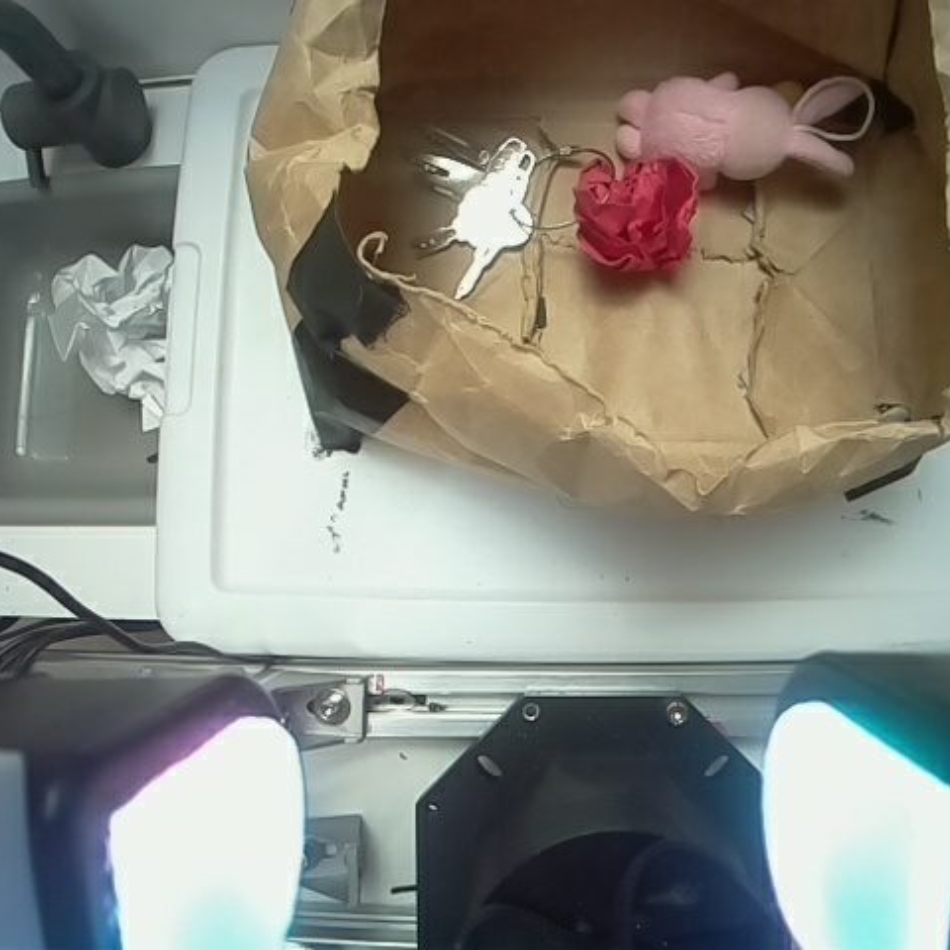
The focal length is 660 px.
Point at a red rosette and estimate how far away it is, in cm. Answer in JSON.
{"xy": [634, 214], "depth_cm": 26.4}
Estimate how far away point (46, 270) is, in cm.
32.7
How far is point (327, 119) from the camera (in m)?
0.195
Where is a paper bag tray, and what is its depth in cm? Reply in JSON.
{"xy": [559, 426], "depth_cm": 17.1}
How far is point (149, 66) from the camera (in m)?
0.313
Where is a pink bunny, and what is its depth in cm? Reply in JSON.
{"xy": [729, 123], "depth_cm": 26.8}
